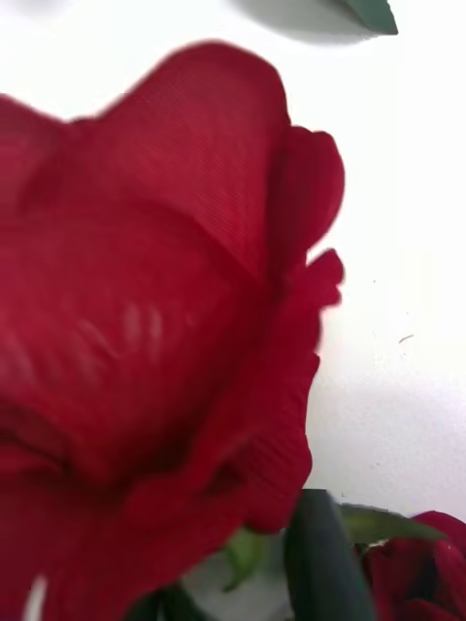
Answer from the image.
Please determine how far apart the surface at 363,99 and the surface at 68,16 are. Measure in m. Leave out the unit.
0.088
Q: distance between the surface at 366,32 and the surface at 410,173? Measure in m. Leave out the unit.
0.046
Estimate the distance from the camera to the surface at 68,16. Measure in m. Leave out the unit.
0.101
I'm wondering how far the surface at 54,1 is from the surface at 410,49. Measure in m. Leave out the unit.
0.107
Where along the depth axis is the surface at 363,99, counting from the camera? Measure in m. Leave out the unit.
0.118
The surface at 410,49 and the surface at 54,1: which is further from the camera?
surface at 410,49
